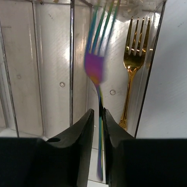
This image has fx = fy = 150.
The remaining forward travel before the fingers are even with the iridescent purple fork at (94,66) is 8.4 centimeters.
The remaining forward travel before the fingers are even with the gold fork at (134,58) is 7.9 centimeters.
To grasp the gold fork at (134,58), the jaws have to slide right.
